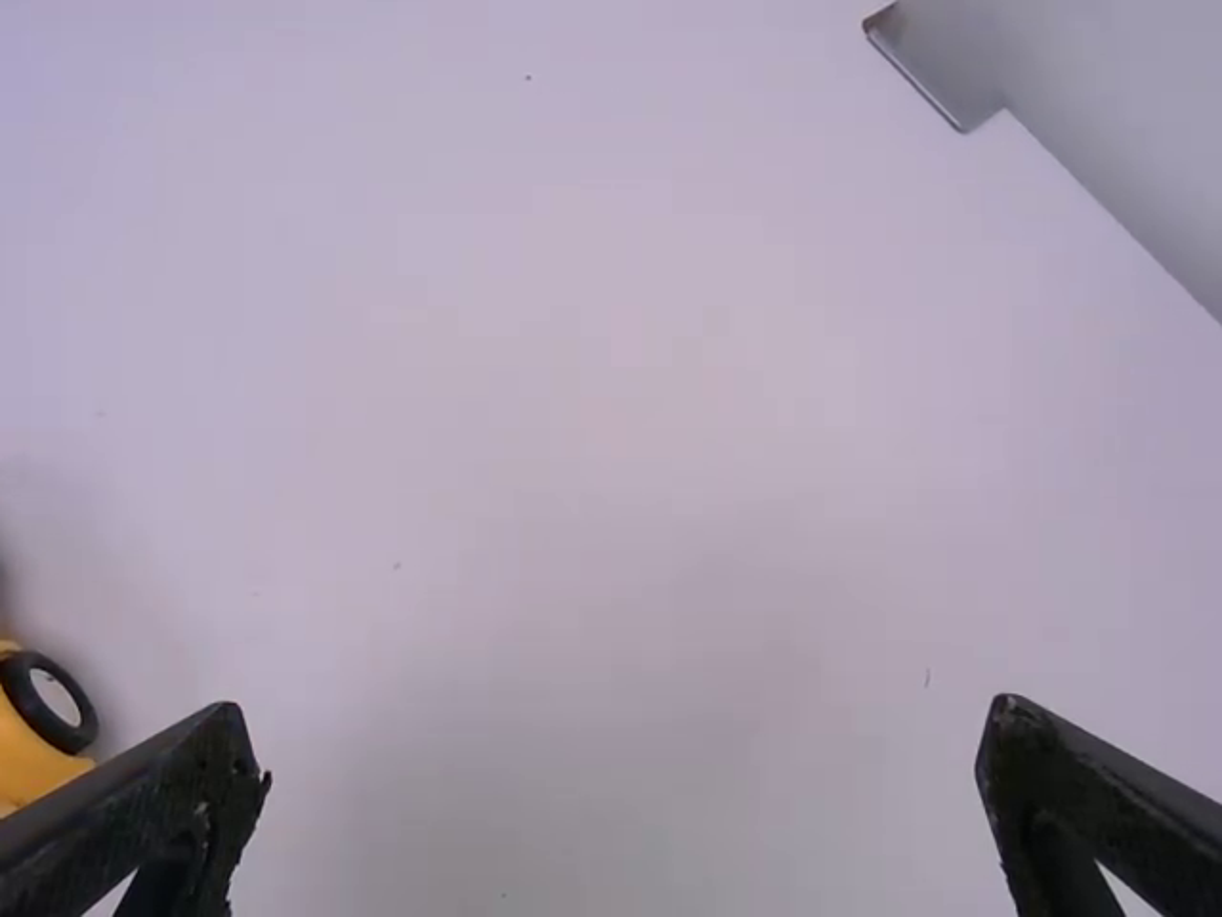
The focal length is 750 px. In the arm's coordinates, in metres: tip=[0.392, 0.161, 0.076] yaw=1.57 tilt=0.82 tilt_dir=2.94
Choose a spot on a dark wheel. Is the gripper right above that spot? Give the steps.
Dark wheel: pixel (48, 698)
Spot straight below the gripper: (534, 740)
Error right in the picture: about -0.111 m
Error up in the picture: about 0.009 m
Picture right, in the arm's axes = (cos(yaw), sin(yaw)) = (cos(1.57), sin(1.57)) = (0.001, 1.000)
Picture up, in the arm's axes = (-sin(yaw), cos(yaw)) = (-1.000, 0.001)
Move = error right * picture right + error up * picture up = -0.111 * (0.001, 1.000) + 0.009 * (-1.000, 0.001) = (-0.009, -0.111) m
Target = tip + move = (0.392, 0.161) + (-0.009, -0.111) = (0.383, 0.050) m
Distance to move = sqrt((-0.009)^2 + (-0.111)^2) = 0.111 m
Lined up (within 0.02 m)? 0.111 >= 0.02, so no
